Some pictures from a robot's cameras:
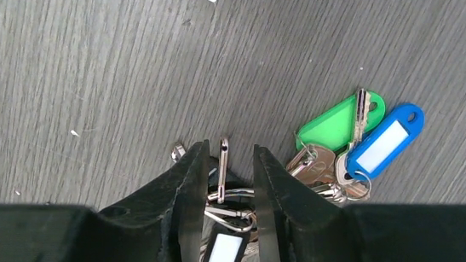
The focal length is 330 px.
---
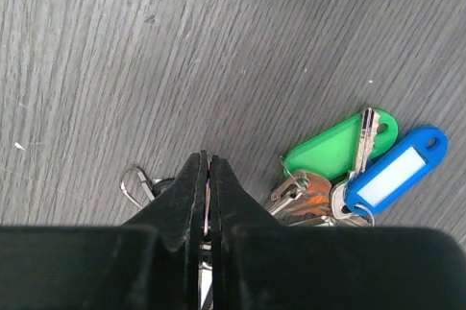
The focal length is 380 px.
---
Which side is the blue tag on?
Right.

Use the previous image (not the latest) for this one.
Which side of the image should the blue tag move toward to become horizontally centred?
Left.

